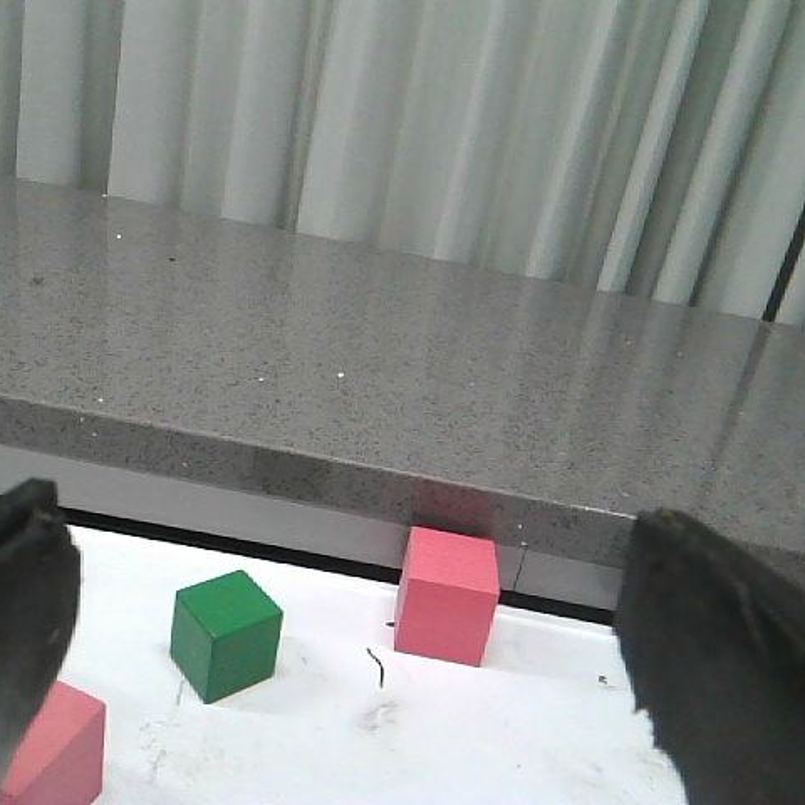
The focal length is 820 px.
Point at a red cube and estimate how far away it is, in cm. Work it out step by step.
Location: (446, 596)
Edges: (438, 657), (458, 535)
Span in pixels = √((458 - 438)² + (657 - 535)²) = 124 px
Actual span ≈ 8.1 cm
Depth = focal length × actual span / span in pixels = 820 × 8.1 / 124 = 53.6 cm
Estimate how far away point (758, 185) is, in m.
1.113
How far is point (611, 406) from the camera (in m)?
0.764
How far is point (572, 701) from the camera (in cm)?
53.4
